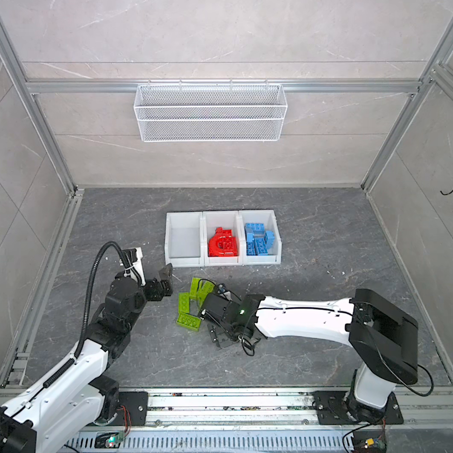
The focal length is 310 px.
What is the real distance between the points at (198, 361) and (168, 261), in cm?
29.7
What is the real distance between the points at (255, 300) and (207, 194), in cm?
64.6
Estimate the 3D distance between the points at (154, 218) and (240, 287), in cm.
40.0
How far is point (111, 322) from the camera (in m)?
0.65
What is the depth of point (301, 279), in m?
0.98
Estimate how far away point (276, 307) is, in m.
0.57
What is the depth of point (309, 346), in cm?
85.0
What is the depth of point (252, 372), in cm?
80.6
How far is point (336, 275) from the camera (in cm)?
98.9
